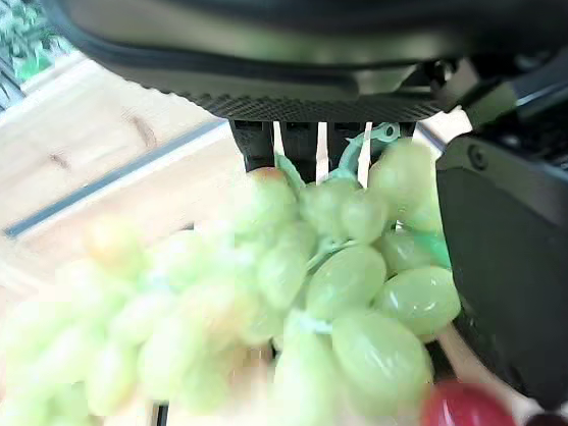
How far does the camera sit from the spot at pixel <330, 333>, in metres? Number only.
0.098
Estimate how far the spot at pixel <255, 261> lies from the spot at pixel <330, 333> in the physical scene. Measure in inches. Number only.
1.5
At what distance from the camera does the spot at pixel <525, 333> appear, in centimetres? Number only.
6.4
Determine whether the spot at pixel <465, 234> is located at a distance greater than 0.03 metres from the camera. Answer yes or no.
yes
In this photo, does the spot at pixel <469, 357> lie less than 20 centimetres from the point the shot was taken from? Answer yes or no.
yes
